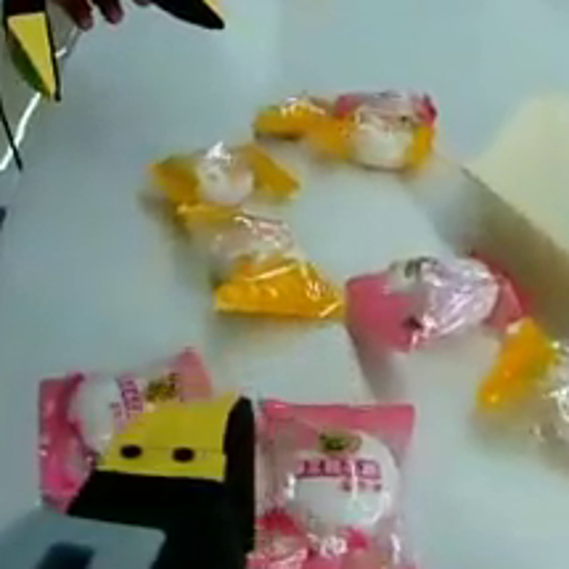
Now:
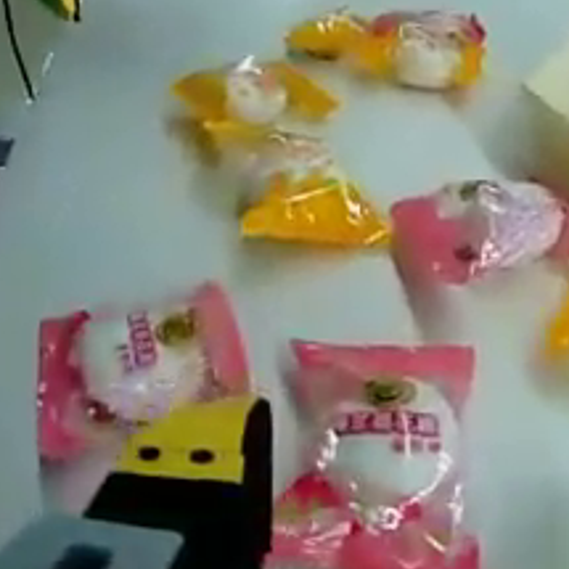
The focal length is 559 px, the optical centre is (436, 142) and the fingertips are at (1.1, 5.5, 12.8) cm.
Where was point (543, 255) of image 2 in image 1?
[480, 323]
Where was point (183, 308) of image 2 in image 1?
[166, 372]
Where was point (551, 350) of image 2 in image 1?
[483, 407]
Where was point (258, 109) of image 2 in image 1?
[226, 193]
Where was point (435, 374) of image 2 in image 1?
[380, 427]
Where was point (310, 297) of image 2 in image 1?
[274, 363]
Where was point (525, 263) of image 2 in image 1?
[462, 331]
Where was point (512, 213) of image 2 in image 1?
[451, 286]
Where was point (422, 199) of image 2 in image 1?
[371, 276]
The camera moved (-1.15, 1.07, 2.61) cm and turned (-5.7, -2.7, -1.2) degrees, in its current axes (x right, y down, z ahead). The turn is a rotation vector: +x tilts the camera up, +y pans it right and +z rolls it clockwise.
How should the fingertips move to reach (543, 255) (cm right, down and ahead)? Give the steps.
In image 1: (480, 323)
Lens distortion: small
Corrected for the turn = (480, 323) rotated by (5.7, 2.7, 1.2) degrees = (502, 265)
Parallax in x = 502 − 543 = -41 px
Pixels from centre = 502 − 436 = 66 px
Depth = (focal length × move right − pixels from centre × move ahead) / parallax = (559 × (-1.15) − 66 × 2.61) / (-41) = (-642.85 − 172.26) / (-41) = -815.11 / (-41) = 19.9 cm
Right of the camera = (x − centre x) × depth / focal length = (543 − 436) × 19.9 / 559 = 3.8 cm
Down from the camera = (y − centre y) × depth / focal length = (255 − 142) × 19.9 / 559 = 4.0 cm
Offset = (right, down, depth) − fingertips = (3.8, 4.0, 19.9) − (1.1, 5.5, 12.8) = (2.7, -1.5, 7.1) cm
Between the fingers? no
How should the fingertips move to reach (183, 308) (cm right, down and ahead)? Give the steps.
In image 1: (166, 372)
Lens distortion: too large to triangulate
Depth by eye ≈ 13.9 cm
Right of the camera ≈ -7.0 cm
Down from the camera ≈ 4.6 cm
Offset = (right, down, depth) − fingertips = (-7.0, 4.6, 13.9) − (1.1, 5.5, 12.8) = (-8.1, -0.9, 1.1) cm
Between the fingers? no
